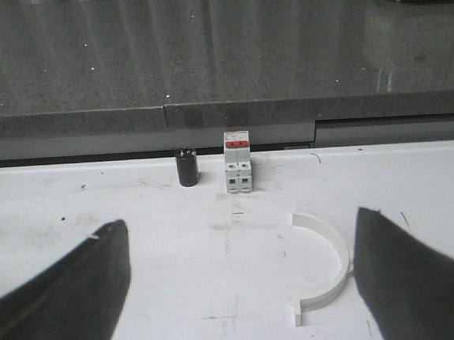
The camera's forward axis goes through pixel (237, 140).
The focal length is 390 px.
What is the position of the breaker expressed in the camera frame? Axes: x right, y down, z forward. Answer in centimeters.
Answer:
[0.0, 0.6, 52.0]
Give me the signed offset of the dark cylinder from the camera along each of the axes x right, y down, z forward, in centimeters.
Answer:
[-7.0, 2.3, 53.7]
